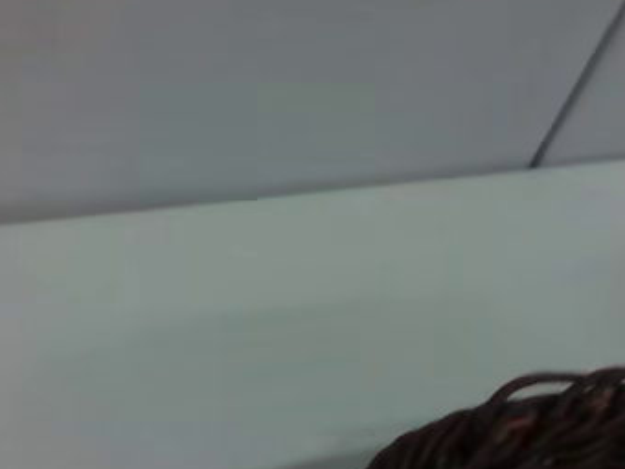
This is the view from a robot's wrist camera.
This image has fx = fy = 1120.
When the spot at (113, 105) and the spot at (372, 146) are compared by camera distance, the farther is the spot at (372, 146).
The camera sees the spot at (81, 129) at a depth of 449 millimeters.
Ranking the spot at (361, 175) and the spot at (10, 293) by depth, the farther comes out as the spot at (361, 175).
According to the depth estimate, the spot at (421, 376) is 465 millimeters from the camera.
